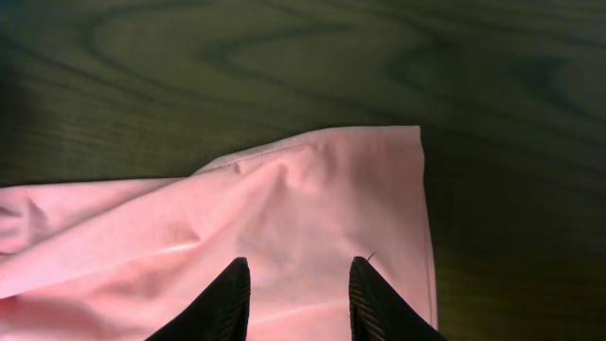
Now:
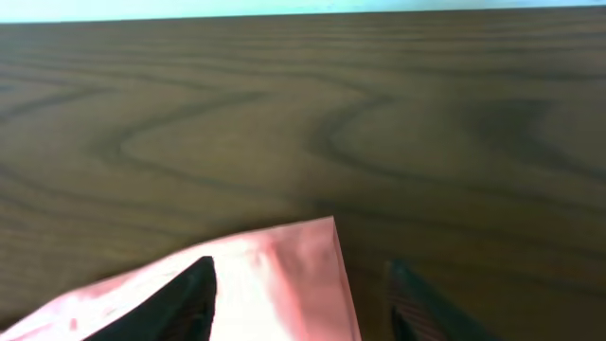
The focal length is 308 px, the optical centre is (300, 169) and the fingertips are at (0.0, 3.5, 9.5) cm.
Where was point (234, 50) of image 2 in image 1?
out of view
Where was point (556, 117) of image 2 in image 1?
[565, 72]
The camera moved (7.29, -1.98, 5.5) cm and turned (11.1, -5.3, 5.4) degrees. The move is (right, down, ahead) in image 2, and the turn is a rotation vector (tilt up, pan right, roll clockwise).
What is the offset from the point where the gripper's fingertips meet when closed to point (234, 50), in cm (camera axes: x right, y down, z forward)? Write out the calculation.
Same point in image 1: out of view, so can't triangulate
Depth by eye ~ 20.5 cm
Right of the camera = (x - centre x) * depth / focal length = (234 - 300) * 20.5 / 308 = -4.4 cm
Down from the camera = (y - centre y) * depth / focal length = (50 - 169) * 20.5 / 308 = -7.9 cm
Offset = (right, down, depth) - fingertips = (-4.4, -7.9, 20.5) - (0.0, 3.5, 9.5) = (-4.4, -11.4, 11.0) cm
If I closed now, would that point be between the fingertips? no
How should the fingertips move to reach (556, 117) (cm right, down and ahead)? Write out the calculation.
Same point in image 1: (565, 72)
Lens distortion: small
Without the rotation = (565, 72) rotated by (-11.1, 5.3, -5.4) degrees = (595, 103)
Disparity in x = 595 - 556 = 39 px
Pixels from centre = 595 - 300 = 295 px
Depth = (focal length * move right - pixels from centre * move ahead) / disparity = (308 * 7.29 - 295 * 5.5) / 39 = (2245.32 - 1622.5) / 39 = 622.82 / 39 = 16.0 cm
Right of the camera = (x - centre x) * depth / focal length = (556 - 300) * 16.0 / 308 = 13.3 cm
Down from the camera = (y - centre y) * depth / focal length = (117 - 169) * 16.0 / 308 = -2.7 cm
Offset = (right, down, depth) - fingertips = (13.3, -2.7, 16.0) - (0.0, 3.5, 9.5) = (13.3, -6.2, 6.5) cm
If I closed now, would that point be between the fingertips? no
